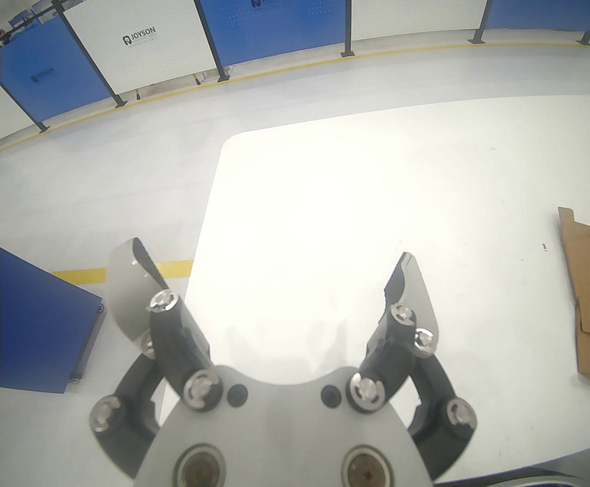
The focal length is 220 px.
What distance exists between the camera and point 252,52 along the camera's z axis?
2.616 m

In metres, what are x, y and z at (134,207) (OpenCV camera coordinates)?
(-1.134, -0.265, 1.610)

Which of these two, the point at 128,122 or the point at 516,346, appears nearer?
the point at 516,346

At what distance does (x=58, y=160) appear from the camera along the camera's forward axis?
2371 mm

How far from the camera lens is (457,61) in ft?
6.718

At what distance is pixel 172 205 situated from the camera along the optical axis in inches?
60.93

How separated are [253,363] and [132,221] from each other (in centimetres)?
169.1

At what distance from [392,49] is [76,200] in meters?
3.631

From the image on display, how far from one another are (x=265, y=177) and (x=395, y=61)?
9.248 feet

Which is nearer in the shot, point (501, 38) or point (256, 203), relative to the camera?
point (256, 203)

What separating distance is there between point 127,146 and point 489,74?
3594 mm

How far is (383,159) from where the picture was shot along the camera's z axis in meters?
0.398

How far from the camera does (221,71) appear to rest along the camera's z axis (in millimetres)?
2820

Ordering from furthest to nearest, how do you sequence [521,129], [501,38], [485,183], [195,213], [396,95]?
[501,38] > [396,95] > [195,213] > [521,129] > [485,183]

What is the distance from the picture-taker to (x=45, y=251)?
4.986 feet

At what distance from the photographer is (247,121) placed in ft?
6.678

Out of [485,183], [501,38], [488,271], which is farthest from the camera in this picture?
[501,38]

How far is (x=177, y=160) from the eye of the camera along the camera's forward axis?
1873 millimetres

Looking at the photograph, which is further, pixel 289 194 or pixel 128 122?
pixel 128 122

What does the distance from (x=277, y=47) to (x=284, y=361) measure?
3389mm

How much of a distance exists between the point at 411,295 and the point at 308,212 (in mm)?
274

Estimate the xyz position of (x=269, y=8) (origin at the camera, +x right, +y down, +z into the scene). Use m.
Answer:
(-0.182, -2.491, 2.181)

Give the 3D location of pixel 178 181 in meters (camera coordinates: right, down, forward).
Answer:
(-0.844, -0.486, 1.702)
